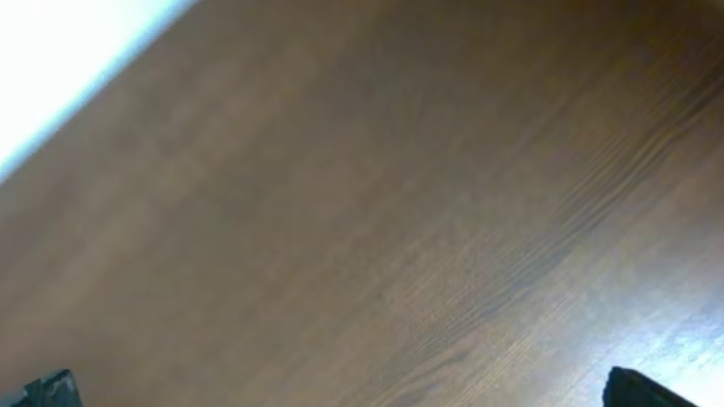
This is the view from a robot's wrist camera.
Query: Could you check if the spot at [720, 100] is closer to the camera than 70 cm?
Result: yes
Query: If I'm looking through this camera, how far away is the spot at [415, 371] (cm)? Round it. Reply in plain English.
Result: Approximately 43 cm.
Query: Find the distance between the spot at [420, 275] and the spot at [33, 352]. Give it in cm. Round it. Reply in plain English.
Result: Looks like 36 cm.
